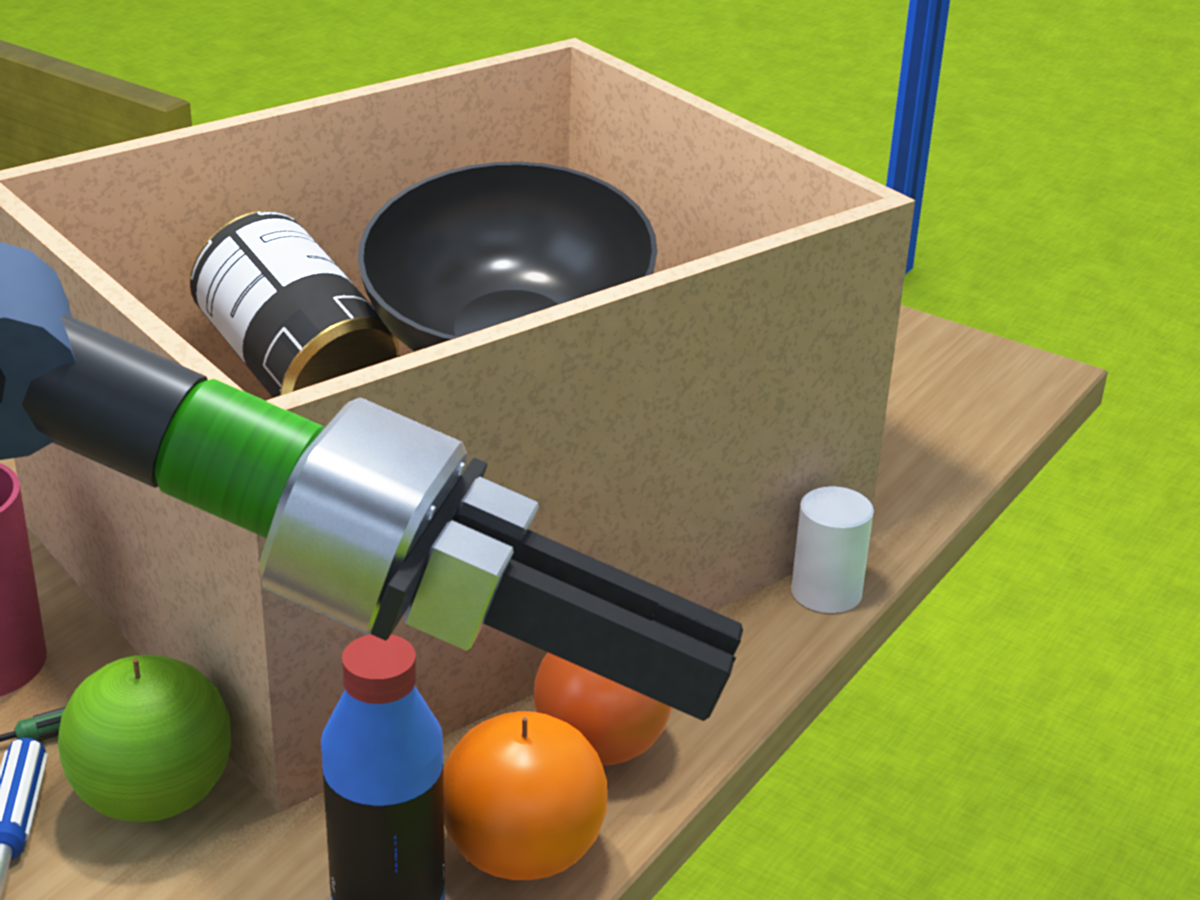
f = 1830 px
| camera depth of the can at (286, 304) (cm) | 97.5 |
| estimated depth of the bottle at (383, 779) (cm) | 75.4 |
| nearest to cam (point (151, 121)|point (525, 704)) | point (525, 704) |
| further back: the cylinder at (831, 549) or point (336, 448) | cylinder at (831, 549) |
